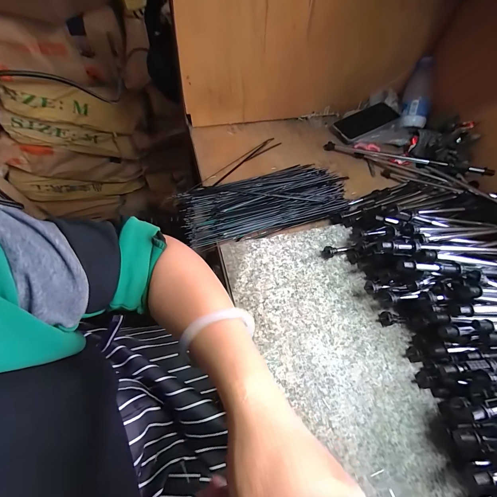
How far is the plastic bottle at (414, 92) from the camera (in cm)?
65.2
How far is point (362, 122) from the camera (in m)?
0.652
